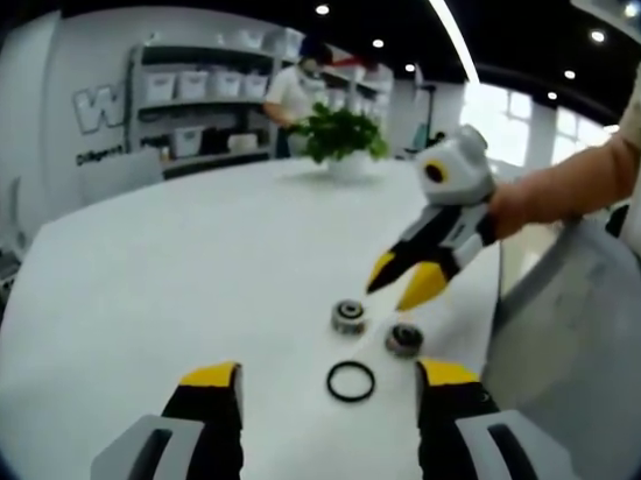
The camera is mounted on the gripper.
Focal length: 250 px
### how much behind the point at x=470, y=153 is the point at x=331, y=310
Round it. Spell it out.
Seven centimetres

### Guess how far the point at x=157, y=280 is from the lens. Round it. Spell it out.
Thirty-two centimetres

### The point at x=346, y=324: less than 17 centimetres from camera? Reply YES or NO.
NO

